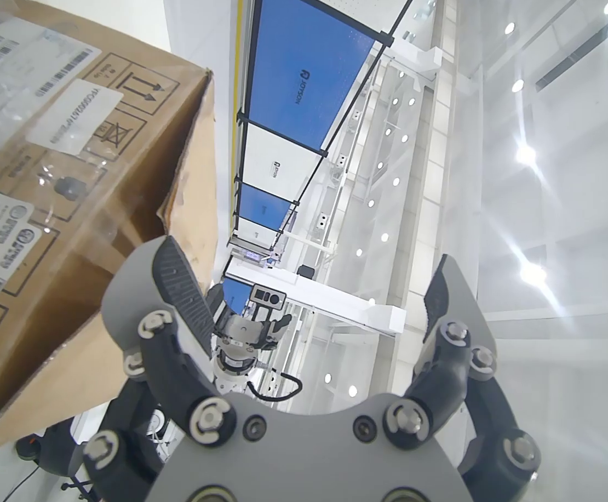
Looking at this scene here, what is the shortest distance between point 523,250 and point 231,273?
600.3 centimetres

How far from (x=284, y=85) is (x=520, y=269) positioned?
14.643 feet

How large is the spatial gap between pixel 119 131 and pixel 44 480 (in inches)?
111.25

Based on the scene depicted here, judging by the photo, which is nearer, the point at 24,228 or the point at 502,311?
the point at 24,228

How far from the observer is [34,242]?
0.114 meters

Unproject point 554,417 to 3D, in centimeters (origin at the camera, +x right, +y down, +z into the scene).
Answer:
(335.1, 225.1, 316.6)

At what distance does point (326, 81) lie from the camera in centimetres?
231.8

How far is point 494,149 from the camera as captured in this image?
483.9 cm

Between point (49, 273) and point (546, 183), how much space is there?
556.2cm

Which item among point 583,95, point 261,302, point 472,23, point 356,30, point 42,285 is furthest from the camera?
point 472,23

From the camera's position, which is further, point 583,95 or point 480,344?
point 583,95

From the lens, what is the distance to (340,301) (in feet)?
20.008

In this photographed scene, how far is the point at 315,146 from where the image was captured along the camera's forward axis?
10.118 feet

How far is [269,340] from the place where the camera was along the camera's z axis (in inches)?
16.02

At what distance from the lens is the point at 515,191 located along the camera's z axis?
4335 millimetres

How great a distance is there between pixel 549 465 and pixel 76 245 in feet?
17.401

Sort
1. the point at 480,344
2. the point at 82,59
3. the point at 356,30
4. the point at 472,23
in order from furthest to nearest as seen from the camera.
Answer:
the point at 472,23 → the point at 356,30 → the point at 82,59 → the point at 480,344

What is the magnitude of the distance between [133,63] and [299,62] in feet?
8.476

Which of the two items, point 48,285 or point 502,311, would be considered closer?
point 48,285

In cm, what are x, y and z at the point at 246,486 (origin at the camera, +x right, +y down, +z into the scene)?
(-1.2, 4.7, 5.1)

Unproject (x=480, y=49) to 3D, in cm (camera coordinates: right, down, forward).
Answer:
(399.6, -460.6, 540.7)

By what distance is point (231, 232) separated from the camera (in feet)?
19.560

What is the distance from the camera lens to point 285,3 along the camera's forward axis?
72.62 inches
